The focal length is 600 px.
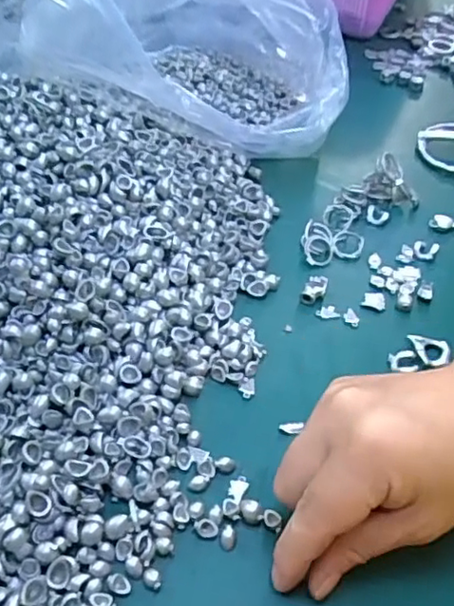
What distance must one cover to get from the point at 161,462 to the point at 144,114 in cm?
26.0

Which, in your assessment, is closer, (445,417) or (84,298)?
(445,417)

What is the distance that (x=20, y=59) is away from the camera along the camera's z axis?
0.43 m

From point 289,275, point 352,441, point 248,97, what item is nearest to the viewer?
point 352,441

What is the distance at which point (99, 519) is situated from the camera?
0.27 metres

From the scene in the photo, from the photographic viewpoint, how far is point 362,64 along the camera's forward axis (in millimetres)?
584

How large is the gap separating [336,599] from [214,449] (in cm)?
8.9

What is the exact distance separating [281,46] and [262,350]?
30.0 centimetres

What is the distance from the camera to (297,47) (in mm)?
506

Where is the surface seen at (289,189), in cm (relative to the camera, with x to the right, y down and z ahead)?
(4.6, -8.3, 45.6)

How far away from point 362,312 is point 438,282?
5.7 centimetres

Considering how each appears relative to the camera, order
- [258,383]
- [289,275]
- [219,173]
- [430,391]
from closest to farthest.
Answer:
[430,391], [258,383], [289,275], [219,173]

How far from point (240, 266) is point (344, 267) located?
0.07 meters

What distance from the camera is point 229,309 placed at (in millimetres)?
356

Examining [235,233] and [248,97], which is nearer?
[235,233]

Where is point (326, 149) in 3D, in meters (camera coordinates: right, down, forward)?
(0.078, -0.120, 0.487)

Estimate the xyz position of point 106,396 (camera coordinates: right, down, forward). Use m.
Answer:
(-0.063, 0.049, 0.311)

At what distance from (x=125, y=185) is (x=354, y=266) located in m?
0.16

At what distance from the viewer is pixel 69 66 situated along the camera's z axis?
0.42m

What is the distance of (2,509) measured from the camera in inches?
10.25

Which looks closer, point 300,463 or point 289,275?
point 300,463

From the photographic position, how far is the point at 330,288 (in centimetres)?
38.1

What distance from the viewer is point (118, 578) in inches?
9.92
